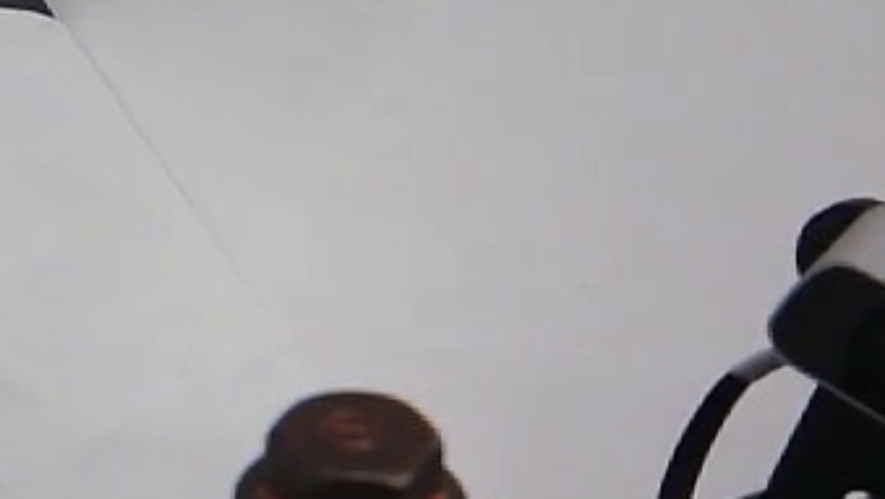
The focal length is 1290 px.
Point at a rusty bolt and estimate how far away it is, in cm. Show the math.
Position in the image: (348, 497)
Edges: (238, 487), (458, 487)
Apparent span = 458 - 238 = 220 px
Physical span ≈ 1.9 cm
Distance from the camera = focal length × physical span / apparent span = 1290 × 1.9 / 220 = 11.1 cm
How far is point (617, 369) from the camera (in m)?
0.79
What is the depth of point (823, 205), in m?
0.72
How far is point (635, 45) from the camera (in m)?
0.76
